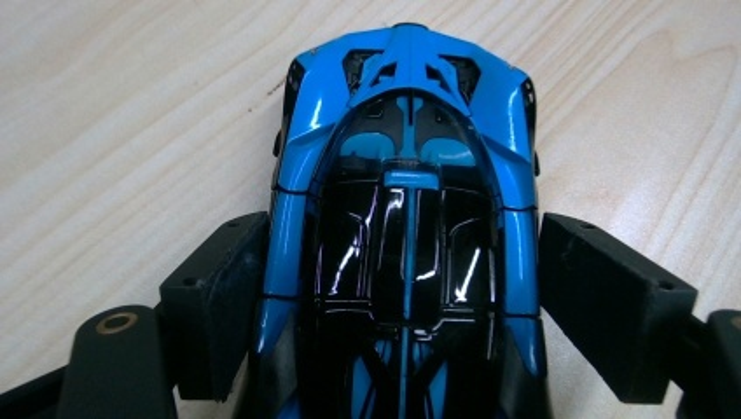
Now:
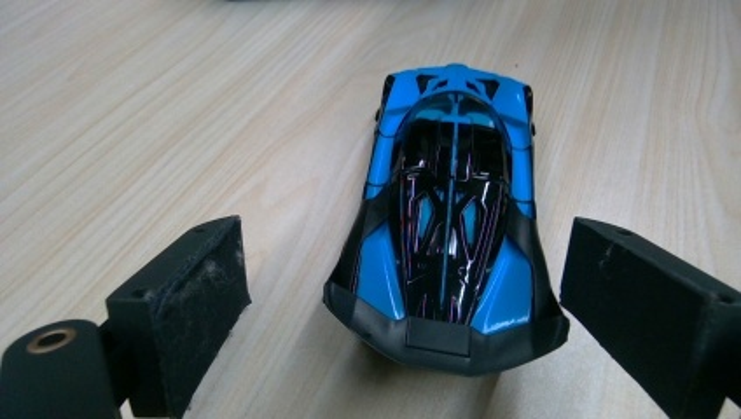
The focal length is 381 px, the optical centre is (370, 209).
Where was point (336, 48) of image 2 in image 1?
out of view
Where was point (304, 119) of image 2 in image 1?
out of view
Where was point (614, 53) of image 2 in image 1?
out of view
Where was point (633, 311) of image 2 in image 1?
on the gripper
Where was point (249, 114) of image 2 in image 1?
out of view
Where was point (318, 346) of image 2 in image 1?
out of view
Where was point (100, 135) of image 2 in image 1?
out of view
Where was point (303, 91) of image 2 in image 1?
out of view
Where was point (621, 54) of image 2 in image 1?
out of view
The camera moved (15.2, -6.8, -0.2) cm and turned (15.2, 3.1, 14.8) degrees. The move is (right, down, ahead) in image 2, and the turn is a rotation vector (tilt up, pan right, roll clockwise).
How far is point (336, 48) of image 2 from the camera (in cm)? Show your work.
Same point in image 1: out of view, so can't triangulate
Depth ≈ 23.5 cm
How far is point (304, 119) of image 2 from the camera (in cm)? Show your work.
Same point in image 1: out of view, so can't triangulate
Depth ≈ 20.0 cm
